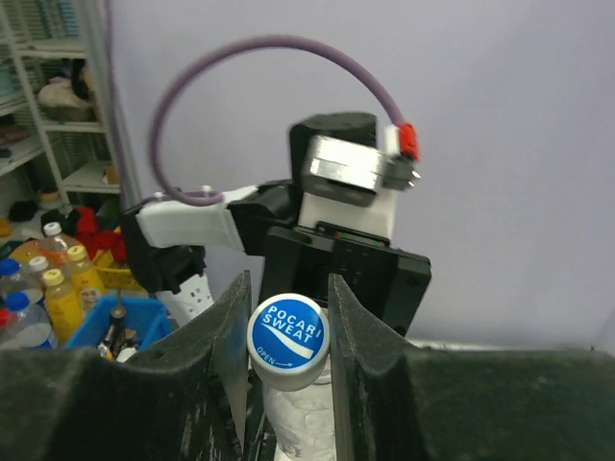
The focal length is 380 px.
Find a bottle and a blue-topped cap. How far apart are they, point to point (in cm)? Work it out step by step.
Bottle: at (62, 300), depth ≈ 73.3 cm
Blue-topped cap: at (17, 302), depth ≈ 64.3 cm
Difference in the image plane ≈ 2.3 cm
Depth difference = 73.3 − 64.3 = 9.0 cm
Total distance = √(difference in the image plane² + depth difference²) = √(2.3² + 9.0²) = 9.3 cm
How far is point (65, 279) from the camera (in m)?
0.749
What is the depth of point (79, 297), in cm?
78.1
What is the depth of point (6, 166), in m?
2.062
